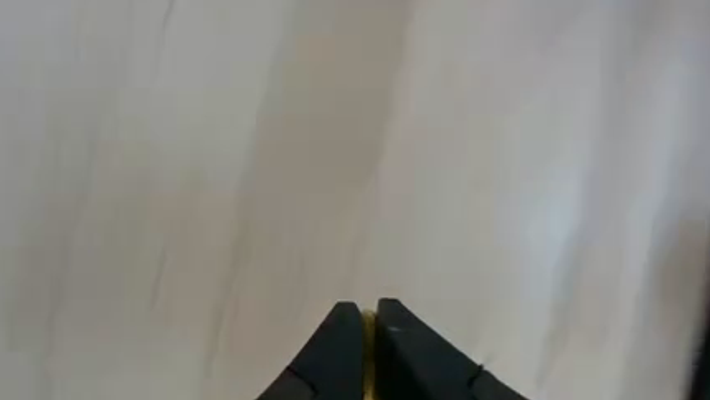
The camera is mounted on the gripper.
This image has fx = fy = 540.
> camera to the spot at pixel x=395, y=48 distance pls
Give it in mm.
202 mm
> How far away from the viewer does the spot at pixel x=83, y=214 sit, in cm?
16.0 cm
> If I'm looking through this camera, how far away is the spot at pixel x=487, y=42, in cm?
21.8 cm
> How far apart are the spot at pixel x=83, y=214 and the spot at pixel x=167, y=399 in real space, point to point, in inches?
2.6 in
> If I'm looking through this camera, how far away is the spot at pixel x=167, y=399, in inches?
6.7 in
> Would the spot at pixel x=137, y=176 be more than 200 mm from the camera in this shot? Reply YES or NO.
NO
